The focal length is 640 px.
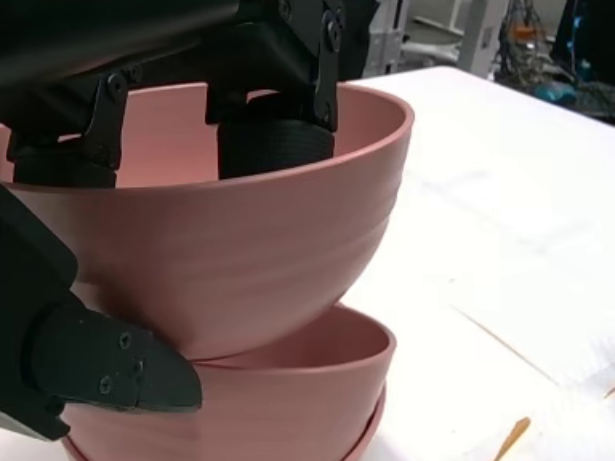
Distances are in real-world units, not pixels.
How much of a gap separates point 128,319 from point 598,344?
0.943 feet

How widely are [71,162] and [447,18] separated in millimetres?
3667

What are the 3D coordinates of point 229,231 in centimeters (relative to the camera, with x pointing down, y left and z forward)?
(0.0, 1.5, 12.4)

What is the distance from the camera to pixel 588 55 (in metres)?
2.612

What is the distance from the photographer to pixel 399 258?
403 mm

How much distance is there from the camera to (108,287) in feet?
0.433

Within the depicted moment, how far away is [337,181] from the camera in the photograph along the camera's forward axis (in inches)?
5.14

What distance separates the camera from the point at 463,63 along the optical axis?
1417 millimetres

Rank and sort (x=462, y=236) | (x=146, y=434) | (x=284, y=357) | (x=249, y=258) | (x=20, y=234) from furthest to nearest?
(x=462, y=236) > (x=284, y=357) > (x=146, y=434) > (x=249, y=258) > (x=20, y=234)

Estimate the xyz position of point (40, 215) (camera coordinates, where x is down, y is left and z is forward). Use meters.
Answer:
(-0.003, 0.053, 0.122)

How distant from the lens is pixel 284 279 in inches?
5.45

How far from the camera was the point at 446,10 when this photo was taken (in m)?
3.582

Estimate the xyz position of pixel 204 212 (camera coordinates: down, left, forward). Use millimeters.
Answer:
(-4, 20, 120)

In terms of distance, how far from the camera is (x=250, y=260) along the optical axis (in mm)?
131

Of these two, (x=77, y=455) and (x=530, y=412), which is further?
(x=530, y=412)

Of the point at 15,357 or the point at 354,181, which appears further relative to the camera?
the point at 354,181

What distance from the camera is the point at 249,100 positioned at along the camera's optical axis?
0.448ft

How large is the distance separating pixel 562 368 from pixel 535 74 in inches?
97.71

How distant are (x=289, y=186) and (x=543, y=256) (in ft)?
1.096

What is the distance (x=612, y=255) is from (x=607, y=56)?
2.472m

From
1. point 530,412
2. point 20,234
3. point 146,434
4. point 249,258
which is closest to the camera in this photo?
point 20,234

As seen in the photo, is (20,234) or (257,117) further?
(257,117)

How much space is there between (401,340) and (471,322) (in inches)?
1.75
